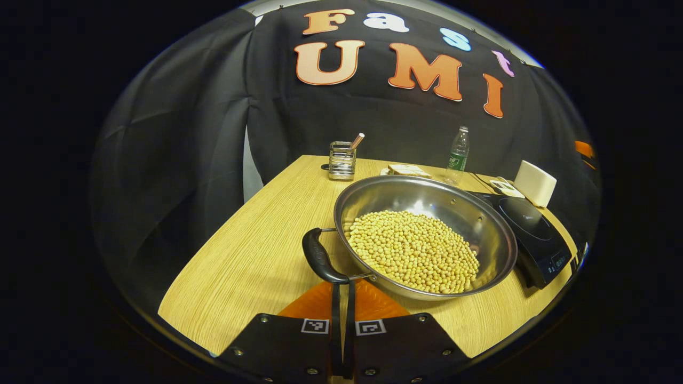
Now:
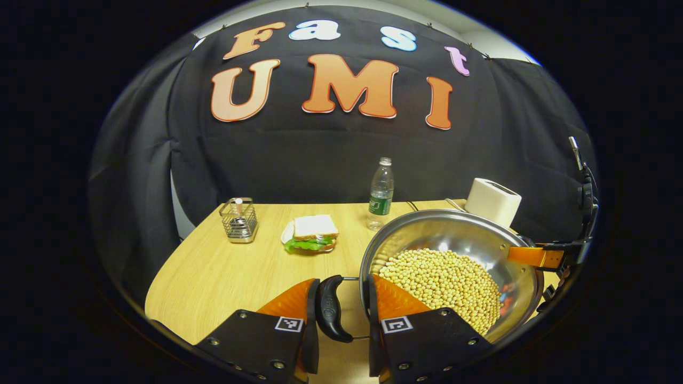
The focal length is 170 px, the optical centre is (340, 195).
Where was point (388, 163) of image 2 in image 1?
[466, 130]
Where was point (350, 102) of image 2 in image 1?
[427, 84]
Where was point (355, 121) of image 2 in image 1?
[430, 99]
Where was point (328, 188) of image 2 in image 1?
[405, 152]
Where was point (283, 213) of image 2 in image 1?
[369, 164]
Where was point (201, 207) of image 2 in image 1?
[273, 161]
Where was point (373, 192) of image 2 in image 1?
[453, 151]
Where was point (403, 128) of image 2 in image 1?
[466, 111]
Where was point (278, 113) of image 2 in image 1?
[365, 83]
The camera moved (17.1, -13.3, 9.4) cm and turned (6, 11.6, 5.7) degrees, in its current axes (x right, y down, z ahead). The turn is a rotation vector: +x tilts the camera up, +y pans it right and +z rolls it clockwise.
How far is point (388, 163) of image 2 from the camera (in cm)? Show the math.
In image 1: (466, 130)
Lens distortion: too large to triangulate
Depth by eye ≈ 41.4 cm
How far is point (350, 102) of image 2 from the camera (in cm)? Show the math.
In image 1: (427, 84)
Lens distortion: too large to triangulate
Depth by eye ≈ 54.4 cm
